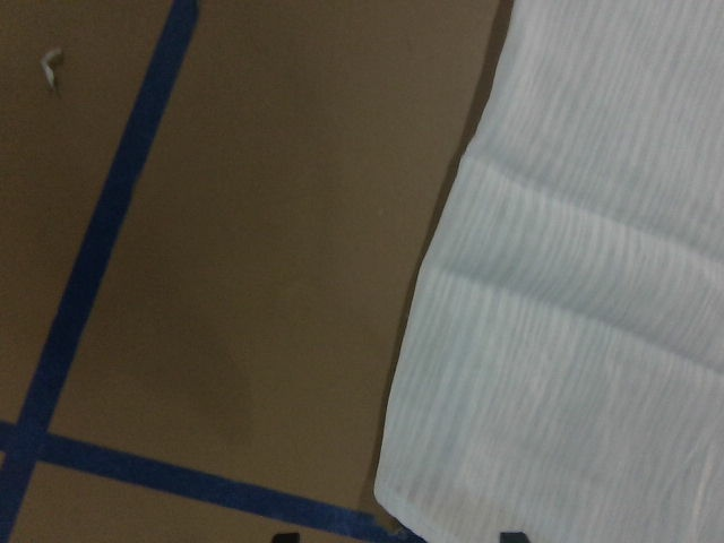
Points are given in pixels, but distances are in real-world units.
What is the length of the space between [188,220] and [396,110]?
8.3 cm

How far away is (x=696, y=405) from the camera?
19.9cm

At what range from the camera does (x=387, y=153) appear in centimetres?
19.0

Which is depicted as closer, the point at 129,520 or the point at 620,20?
the point at 129,520

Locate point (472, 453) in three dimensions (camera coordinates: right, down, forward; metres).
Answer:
(0.039, 0.064, 0.189)

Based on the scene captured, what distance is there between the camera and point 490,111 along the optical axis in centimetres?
19.3

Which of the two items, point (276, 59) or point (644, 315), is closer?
point (276, 59)

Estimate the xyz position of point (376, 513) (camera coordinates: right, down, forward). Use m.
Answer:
(0.005, 0.086, 0.189)

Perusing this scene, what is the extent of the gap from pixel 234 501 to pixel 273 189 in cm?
10.9

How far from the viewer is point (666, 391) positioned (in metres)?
0.202

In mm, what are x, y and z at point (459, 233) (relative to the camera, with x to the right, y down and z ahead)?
(35, -15, 191)

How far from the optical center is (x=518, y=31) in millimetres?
195

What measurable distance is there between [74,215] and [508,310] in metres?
0.155

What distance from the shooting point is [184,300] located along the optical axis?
17.9cm

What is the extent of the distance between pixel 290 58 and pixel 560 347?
0.472ft

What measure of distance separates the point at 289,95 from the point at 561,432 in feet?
0.515

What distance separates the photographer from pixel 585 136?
20.1cm

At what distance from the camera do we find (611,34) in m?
0.201

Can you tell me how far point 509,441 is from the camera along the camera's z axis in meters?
0.191
